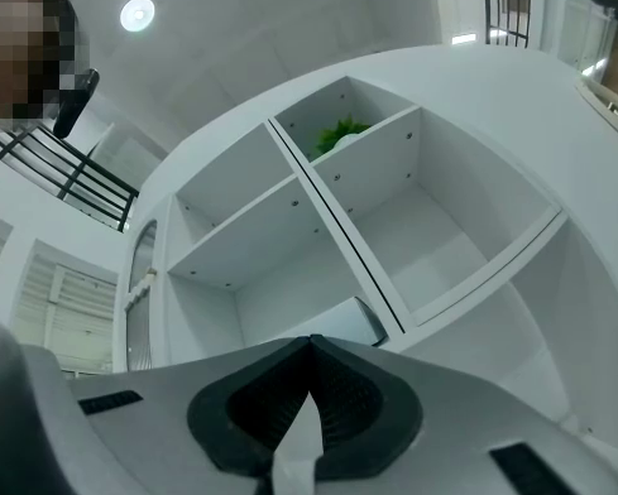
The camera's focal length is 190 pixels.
In camera coordinates, pixel column 245, row 72 has a depth of 2.08 metres.
Along the camera's viewing axis, pixel column 151, row 307 is 0.36 metres out.
Of the pair pixel column 214, row 82 and pixel column 293, row 139, the one farther out is pixel column 214, row 82.
From the viewpoint of this photo, pixel column 325, row 101 is 0.49 metres away.
Looking at pixel column 305, row 114 and pixel column 399, row 323, the camera sits closer to pixel column 399, row 323.
The Euclidean distance from pixel column 399, row 323 to pixel column 293, row 139 measures 0.58 metres.
